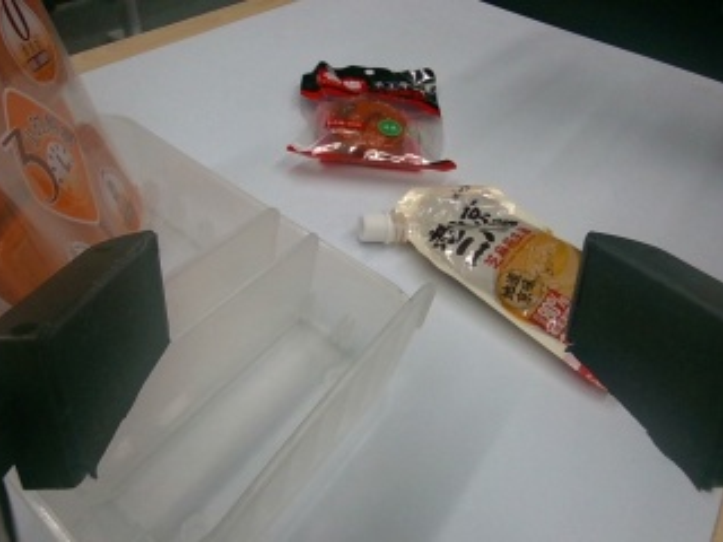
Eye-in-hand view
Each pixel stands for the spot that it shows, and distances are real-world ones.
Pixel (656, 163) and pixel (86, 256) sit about 0.439 meters from each other.
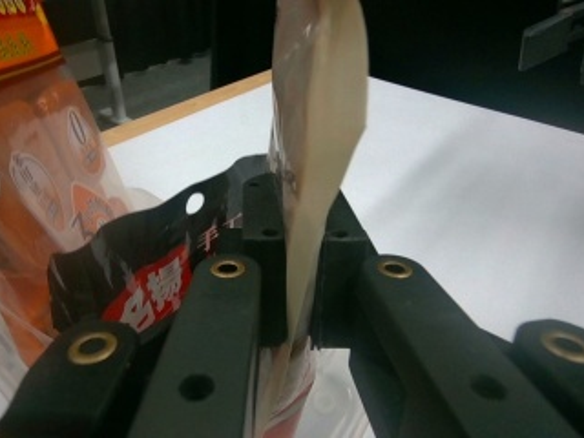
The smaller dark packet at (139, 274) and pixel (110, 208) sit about 0.116 meters from each other.
